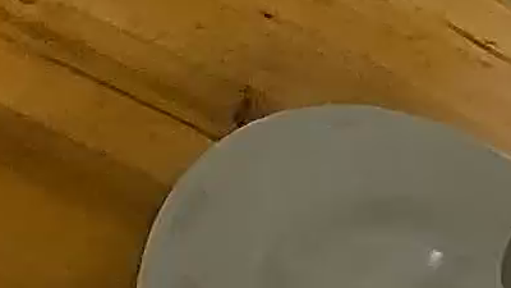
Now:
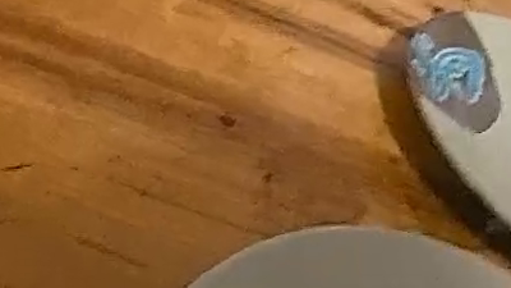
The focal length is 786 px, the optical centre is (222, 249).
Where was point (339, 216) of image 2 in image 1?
out of view
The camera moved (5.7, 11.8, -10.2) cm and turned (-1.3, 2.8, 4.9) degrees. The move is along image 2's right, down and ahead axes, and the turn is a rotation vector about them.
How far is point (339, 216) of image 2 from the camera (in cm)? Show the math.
Same point in image 1: out of view, so can't triangulate
Estimated depth ~ 23.9 cm
